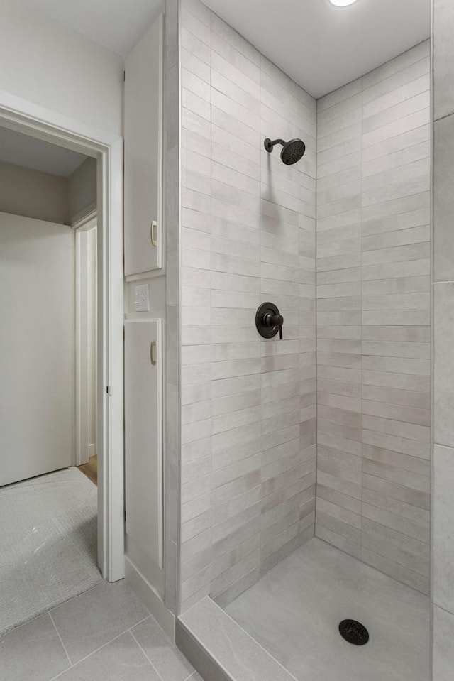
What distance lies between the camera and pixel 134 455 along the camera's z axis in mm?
1685

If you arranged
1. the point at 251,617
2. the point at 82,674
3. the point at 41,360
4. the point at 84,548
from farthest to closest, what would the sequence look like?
the point at 41,360, the point at 84,548, the point at 251,617, the point at 82,674

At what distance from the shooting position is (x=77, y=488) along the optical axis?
269 centimetres

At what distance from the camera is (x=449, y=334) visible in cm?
69

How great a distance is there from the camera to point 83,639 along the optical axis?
142 cm

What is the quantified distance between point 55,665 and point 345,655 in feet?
3.55

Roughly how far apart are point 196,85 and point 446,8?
3.21ft

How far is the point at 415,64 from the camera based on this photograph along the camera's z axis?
1670mm

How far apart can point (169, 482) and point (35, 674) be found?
2.55ft

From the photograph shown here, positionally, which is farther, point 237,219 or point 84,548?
point 84,548

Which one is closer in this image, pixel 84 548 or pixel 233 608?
pixel 233 608

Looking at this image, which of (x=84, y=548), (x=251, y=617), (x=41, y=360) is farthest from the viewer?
(x=41, y=360)

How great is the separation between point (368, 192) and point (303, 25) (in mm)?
776

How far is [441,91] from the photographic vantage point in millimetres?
692

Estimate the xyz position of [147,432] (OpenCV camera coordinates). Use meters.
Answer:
(-0.35, 0.40, 1.58)

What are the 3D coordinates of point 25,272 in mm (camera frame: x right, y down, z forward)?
(-1577, -532, 2818)

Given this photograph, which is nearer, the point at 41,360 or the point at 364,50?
the point at 364,50

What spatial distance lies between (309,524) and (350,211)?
1.76m

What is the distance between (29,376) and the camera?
2.85 m

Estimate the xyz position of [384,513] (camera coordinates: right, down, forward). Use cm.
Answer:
(79, 87, 181)

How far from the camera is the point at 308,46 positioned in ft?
5.49

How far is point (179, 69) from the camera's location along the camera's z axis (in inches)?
53.5

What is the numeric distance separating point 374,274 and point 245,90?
3.43 ft
